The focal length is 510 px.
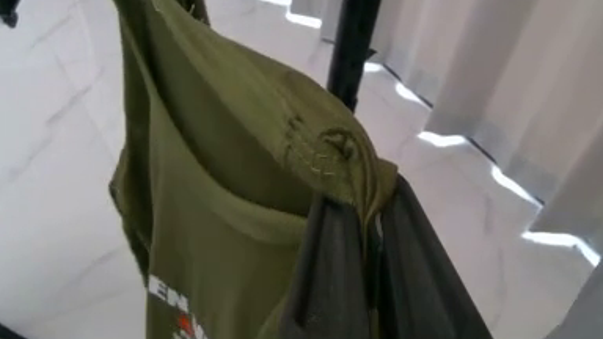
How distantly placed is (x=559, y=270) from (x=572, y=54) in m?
0.494

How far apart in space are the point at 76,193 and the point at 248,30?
0.859 m

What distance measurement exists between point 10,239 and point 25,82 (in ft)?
1.785

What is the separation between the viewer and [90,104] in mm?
1379

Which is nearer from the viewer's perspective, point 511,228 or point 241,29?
point 511,228

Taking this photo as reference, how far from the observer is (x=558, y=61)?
1.134 meters

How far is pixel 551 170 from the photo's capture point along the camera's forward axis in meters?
1.218

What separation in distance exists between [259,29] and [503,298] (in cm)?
117.1

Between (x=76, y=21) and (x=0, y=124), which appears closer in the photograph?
(x=0, y=124)

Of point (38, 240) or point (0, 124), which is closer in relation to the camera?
point (38, 240)

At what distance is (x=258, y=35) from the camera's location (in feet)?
5.691

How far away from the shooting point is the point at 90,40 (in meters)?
1.587

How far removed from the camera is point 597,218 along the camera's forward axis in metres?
1.156

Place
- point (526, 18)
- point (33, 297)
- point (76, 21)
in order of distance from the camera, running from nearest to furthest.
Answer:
point (33, 297), point (526, 18), point (76, 21)

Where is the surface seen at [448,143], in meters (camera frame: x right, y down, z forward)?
(0.418, -0.072, 1.443)

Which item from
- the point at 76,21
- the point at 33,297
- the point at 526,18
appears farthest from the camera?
the point at 76,21

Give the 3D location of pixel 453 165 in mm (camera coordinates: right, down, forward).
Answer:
(415, -10, 1383)

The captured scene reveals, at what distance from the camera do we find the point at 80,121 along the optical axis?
1321mm

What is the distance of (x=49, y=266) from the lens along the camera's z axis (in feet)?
3.317

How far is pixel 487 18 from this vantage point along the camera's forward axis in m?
1.228

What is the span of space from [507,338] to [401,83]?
84.2cm

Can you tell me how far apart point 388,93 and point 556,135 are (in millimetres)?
541

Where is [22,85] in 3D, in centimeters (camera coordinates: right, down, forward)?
(-74.5, -22.4, 139.3)
